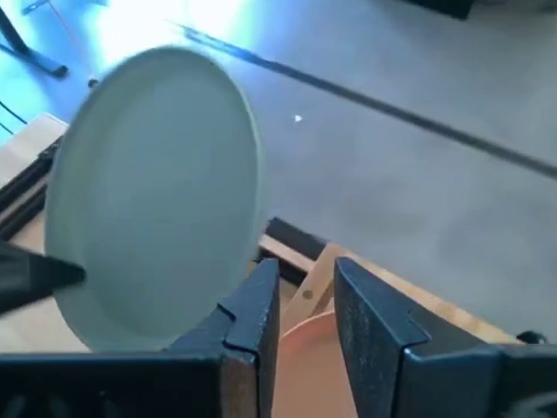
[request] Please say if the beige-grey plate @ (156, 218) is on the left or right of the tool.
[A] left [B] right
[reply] [A]
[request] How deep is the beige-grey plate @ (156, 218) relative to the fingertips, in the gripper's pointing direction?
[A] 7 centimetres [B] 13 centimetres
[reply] [B]
